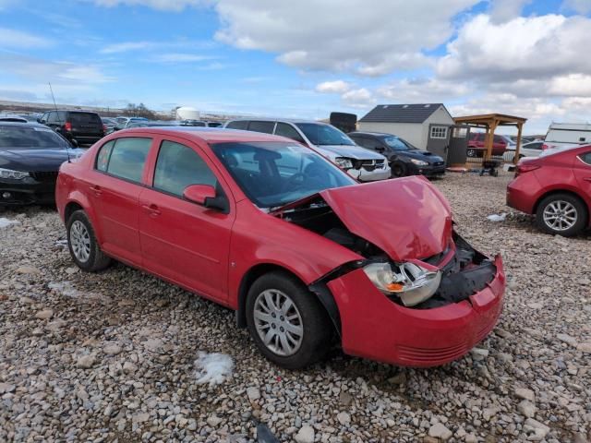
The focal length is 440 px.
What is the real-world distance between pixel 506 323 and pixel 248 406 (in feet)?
8.26

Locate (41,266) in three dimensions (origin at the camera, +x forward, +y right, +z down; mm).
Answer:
(5016, -2893, 509)

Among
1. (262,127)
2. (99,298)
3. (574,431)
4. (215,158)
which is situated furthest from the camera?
(262,127)

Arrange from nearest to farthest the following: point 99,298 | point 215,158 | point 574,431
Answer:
point 574,431 < point 215,158 < point 99,298

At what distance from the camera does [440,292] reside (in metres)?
2.84

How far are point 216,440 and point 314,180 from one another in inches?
90.0

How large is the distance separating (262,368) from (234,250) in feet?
2.86

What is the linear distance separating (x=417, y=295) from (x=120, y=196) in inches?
111

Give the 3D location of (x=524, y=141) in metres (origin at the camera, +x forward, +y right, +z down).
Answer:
(36.12, 18.72, -6.54)

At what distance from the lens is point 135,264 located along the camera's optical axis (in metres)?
4.14

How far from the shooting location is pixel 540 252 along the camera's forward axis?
20.0 feet

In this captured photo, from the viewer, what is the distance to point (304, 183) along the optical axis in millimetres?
3885

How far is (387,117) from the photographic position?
26359 millimetres

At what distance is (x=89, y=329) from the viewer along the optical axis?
364 centimetres

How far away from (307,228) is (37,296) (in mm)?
2829

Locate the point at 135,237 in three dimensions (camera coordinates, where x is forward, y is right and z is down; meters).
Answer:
(4.02, -1.46, 0.15)

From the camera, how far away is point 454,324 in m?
2.68

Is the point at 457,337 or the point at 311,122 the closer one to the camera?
the point at 457,337

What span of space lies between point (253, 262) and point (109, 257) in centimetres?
228

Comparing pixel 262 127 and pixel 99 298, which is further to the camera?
pixel 262 127

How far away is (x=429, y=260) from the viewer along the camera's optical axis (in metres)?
3.07

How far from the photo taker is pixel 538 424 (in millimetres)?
2711

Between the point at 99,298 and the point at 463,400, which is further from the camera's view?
the point at 99,298
